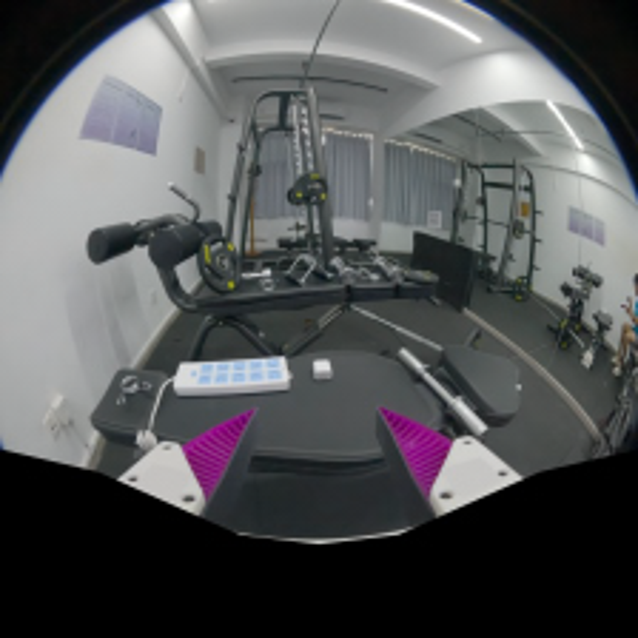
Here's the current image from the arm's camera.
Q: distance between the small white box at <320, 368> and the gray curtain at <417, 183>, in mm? 5311 mm.
